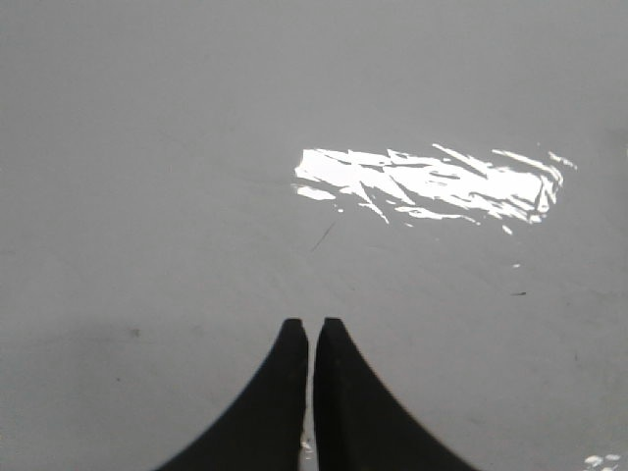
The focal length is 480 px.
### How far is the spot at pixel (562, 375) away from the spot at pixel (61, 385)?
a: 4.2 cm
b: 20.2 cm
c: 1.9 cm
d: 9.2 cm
b

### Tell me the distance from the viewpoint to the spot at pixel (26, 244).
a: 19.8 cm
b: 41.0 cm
a

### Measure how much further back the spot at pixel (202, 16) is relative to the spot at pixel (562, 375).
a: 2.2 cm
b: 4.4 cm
b

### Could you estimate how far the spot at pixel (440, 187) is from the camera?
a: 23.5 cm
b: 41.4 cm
a

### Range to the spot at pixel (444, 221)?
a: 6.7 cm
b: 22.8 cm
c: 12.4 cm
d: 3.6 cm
b

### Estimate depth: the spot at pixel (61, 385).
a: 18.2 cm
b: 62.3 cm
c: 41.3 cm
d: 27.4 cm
a

